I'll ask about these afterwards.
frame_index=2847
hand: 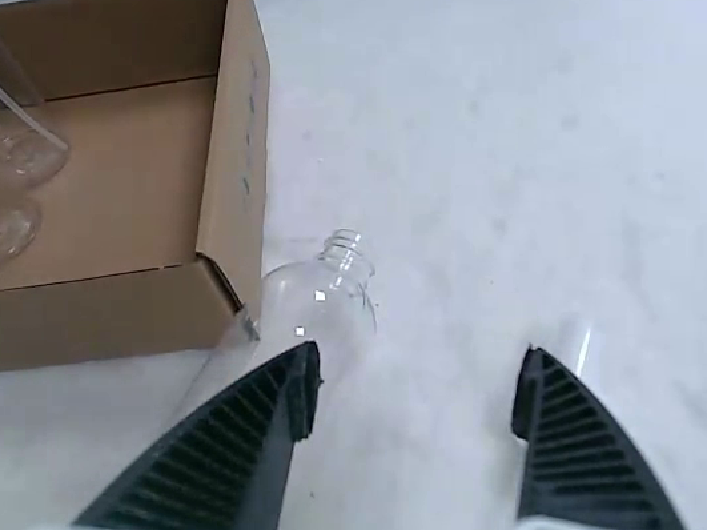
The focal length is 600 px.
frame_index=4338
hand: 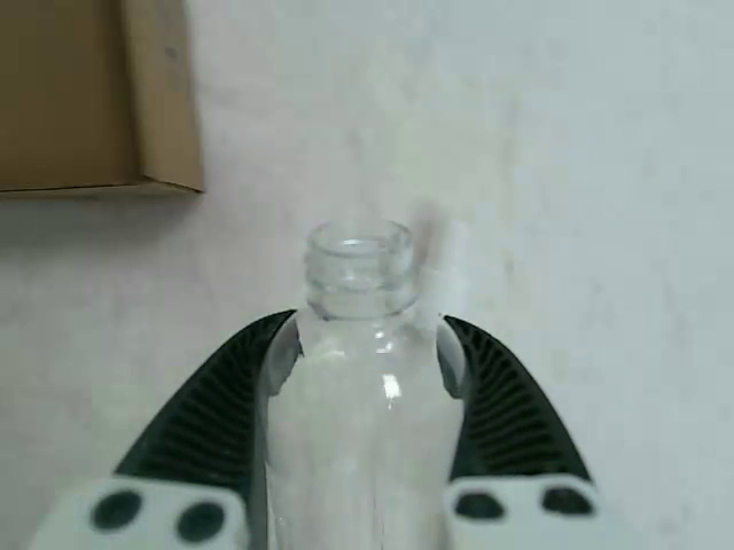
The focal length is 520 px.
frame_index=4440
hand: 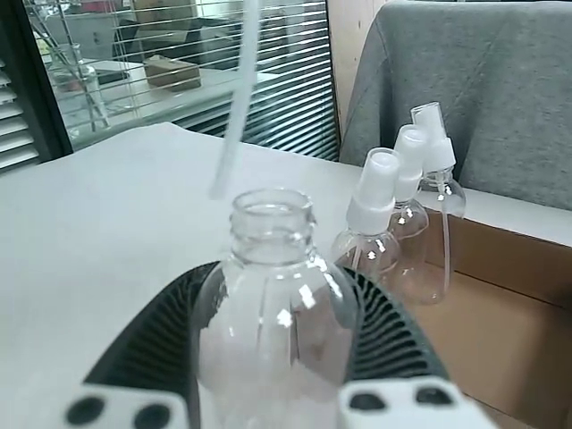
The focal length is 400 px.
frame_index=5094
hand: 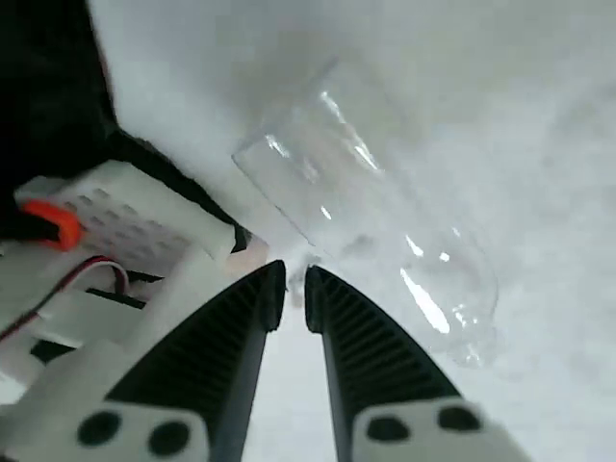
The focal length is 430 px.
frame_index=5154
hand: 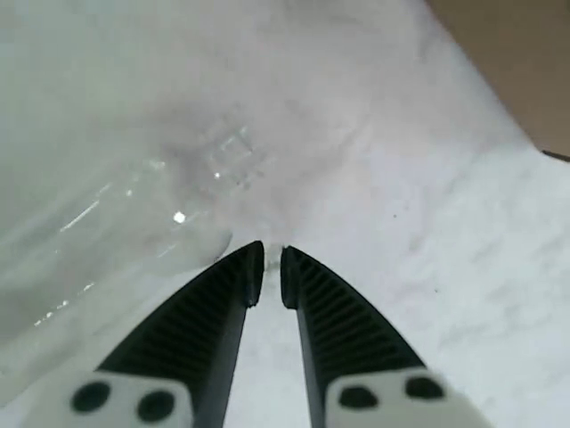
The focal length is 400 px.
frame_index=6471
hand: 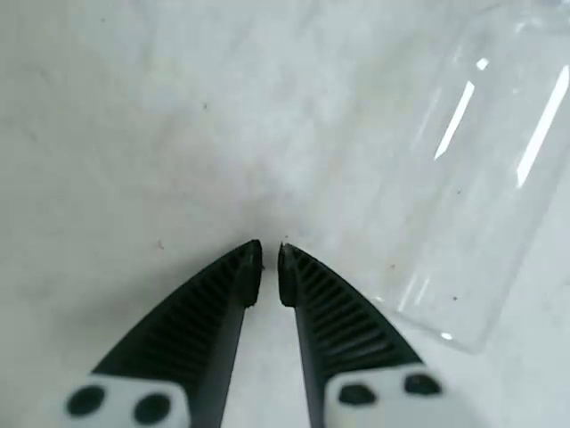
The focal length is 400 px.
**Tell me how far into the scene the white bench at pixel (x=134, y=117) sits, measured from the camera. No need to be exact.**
Around 117 mm

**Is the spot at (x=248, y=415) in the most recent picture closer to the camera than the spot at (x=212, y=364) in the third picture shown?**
Nope

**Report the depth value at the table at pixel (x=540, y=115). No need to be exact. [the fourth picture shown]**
Around 138 mm

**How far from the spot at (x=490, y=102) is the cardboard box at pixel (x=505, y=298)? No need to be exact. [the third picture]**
Around 187 mm

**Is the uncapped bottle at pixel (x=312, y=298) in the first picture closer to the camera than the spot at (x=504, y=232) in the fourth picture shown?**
Nope

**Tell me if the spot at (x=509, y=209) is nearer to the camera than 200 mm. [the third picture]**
Nope

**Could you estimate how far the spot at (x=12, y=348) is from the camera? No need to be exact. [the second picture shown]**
Around 239 mm

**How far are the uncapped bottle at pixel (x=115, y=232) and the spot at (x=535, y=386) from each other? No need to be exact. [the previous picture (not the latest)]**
Around 169 mm

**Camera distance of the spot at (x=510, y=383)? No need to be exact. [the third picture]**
Around 237 mm

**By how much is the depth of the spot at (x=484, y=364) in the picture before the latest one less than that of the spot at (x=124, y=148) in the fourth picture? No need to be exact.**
31 mm

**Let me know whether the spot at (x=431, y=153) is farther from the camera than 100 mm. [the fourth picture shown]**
Yep

